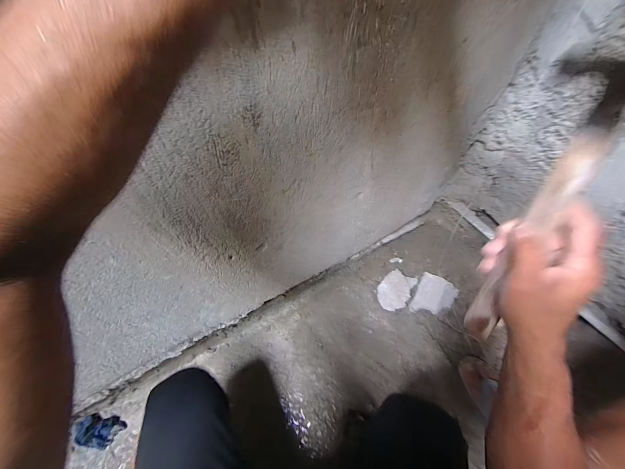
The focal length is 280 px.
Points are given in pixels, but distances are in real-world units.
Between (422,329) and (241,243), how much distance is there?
1.904 ft

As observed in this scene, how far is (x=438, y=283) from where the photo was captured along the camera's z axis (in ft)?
2.651

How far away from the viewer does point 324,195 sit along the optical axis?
50.2 cm

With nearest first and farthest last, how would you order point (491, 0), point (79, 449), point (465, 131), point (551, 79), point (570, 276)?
point (570, 276) → point (491, 0) → point (551, 79) → point (465, 131) → point (79, 449)

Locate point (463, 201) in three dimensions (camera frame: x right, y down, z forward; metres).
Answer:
(0.421, -0.092, 0.777)

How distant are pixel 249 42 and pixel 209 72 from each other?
0.153 ft

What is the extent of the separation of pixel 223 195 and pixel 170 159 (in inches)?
3.44

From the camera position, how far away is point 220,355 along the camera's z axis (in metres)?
0.832

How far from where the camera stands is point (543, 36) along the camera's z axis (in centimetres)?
46.0

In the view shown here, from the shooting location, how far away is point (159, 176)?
1.017 ft

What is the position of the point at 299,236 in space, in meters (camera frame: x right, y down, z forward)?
(-0.027, 0.004, 0.569)

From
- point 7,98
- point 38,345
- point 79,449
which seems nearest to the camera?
point 7,98

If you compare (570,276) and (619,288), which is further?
(619,288)

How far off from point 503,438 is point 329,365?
0.516 metres

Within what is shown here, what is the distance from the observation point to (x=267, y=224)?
1.589ft

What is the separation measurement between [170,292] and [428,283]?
67.4 cm

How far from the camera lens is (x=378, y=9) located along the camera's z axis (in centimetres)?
29.5

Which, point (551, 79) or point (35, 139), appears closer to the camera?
point (35, 139)

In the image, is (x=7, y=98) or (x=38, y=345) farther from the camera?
(x=38, y=345)

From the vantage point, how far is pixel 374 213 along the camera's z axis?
656 mm

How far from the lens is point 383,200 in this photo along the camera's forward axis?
24.77 inches

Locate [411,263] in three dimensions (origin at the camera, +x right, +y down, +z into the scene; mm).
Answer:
(311, 93, 878)

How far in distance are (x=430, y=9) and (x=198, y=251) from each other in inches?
17.55
